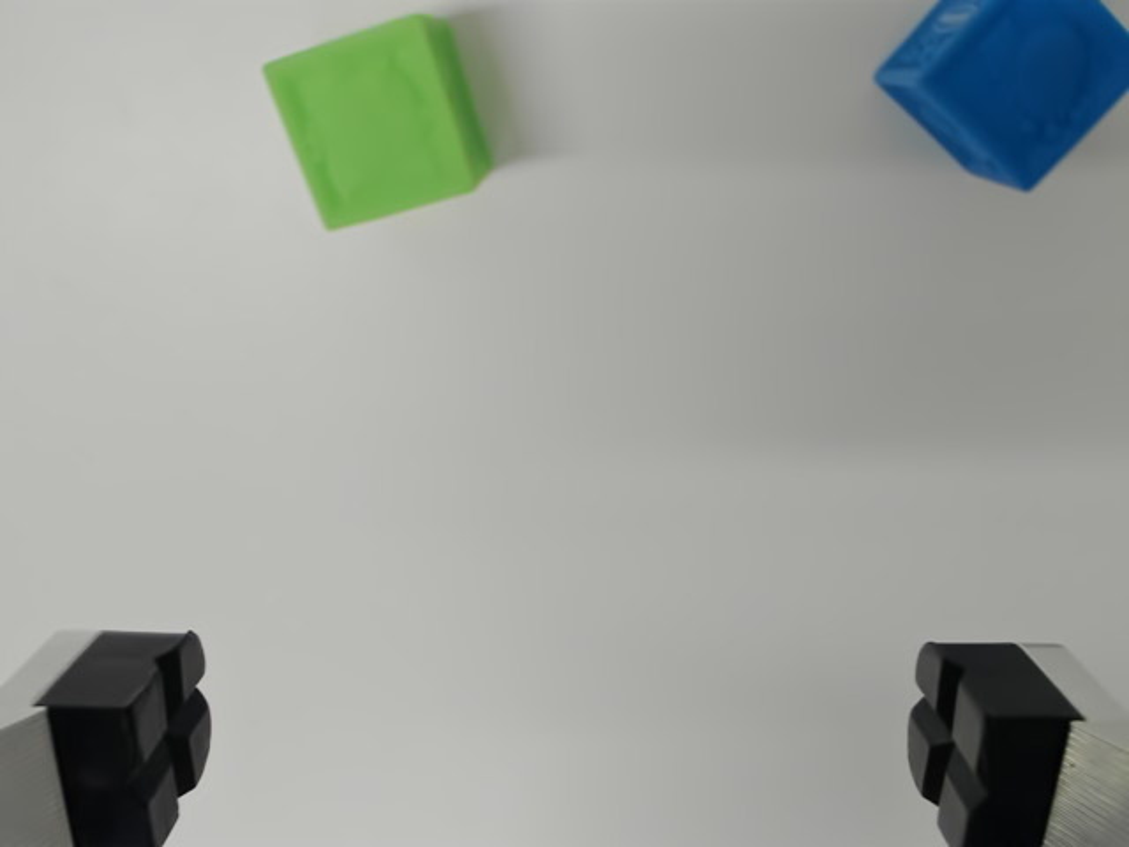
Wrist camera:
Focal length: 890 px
Question: Determine whether the green cube near (374, 104) is wider than 11 centimeters.
Answer: No

Question: Please report the distance between the lens and the green cube near (374, 104). No need to be exact.
Answer: 28 centimeters

Question: i need the depth for the blue cube near (1006, 80)
No need to be exact.
Answer: 28 centimeters

